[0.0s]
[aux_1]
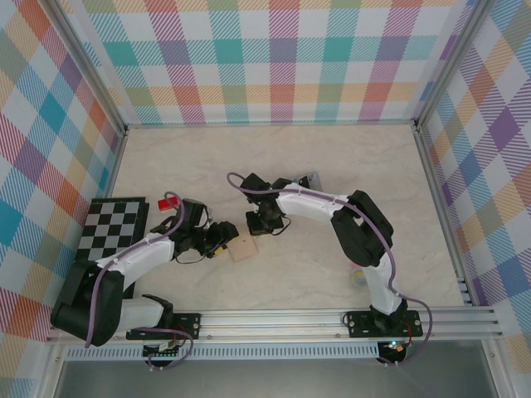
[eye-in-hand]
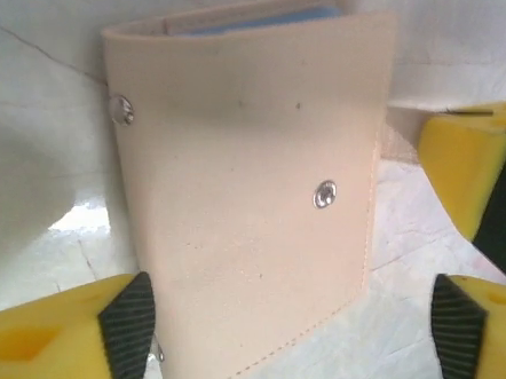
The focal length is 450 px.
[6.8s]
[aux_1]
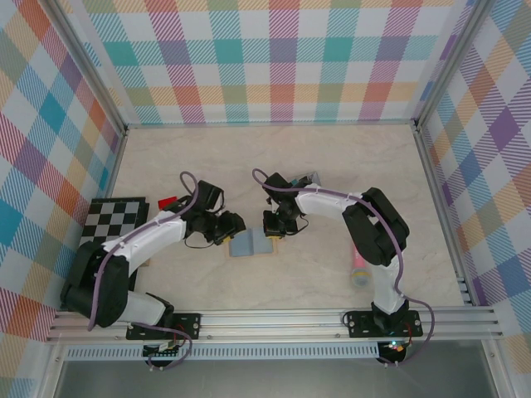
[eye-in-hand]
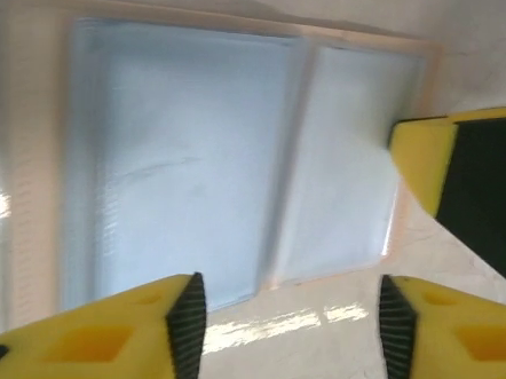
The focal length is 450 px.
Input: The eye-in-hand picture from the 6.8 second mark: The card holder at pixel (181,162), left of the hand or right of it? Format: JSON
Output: {"estimate": "left"}
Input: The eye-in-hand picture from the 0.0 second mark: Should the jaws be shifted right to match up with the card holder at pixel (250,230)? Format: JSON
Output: {"estimate": false}
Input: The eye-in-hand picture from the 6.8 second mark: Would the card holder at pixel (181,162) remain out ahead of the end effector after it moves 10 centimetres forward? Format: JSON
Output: {"estimate": false}
